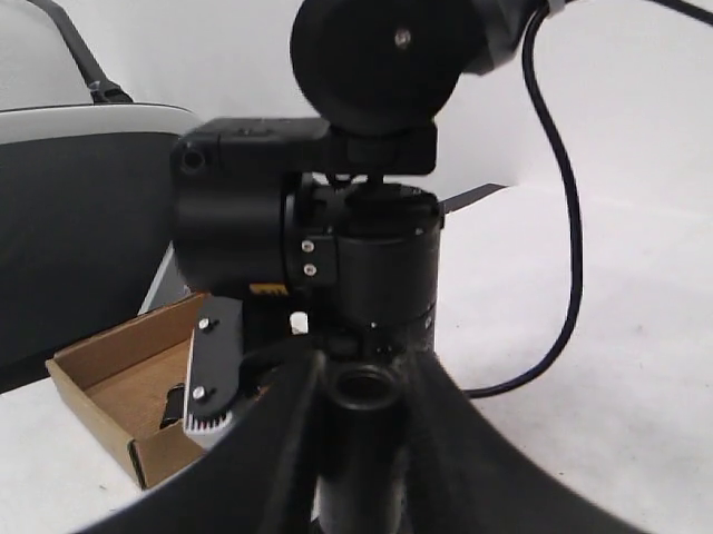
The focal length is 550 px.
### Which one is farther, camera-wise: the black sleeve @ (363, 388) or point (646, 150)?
point (646, 150)

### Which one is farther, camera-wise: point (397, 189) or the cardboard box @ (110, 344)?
cardboard box @ (110, 344)

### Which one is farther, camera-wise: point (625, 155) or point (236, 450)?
point (625, 155)

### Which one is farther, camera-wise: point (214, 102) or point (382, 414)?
point (214, 102)

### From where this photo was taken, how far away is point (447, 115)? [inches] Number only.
37.4

